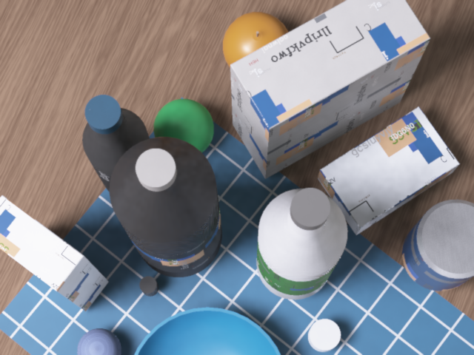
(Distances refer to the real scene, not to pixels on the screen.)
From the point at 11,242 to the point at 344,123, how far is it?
35.6 cm

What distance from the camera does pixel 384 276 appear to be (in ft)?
3.795

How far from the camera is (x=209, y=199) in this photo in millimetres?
930

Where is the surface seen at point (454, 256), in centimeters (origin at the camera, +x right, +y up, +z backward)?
(19.9, -7.2, -105.0)

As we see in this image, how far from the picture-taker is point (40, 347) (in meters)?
1.145

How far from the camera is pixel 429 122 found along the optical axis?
114.7 centimetres

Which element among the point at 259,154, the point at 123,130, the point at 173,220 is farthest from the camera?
the point at 259,154

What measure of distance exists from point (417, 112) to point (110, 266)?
345 millimetres

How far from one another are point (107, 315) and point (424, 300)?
0.318 metres

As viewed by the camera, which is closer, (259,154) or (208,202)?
(208,202)

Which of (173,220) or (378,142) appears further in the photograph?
(378,142)

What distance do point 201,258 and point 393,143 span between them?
226 millimetres

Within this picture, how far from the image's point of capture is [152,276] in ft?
3.801

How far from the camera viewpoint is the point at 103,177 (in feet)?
3.567

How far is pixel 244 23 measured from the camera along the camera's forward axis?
3.778ft

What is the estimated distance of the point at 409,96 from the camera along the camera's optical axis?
1.197m

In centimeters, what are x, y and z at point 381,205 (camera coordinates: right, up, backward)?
(14.3, -2.8, -113.0)
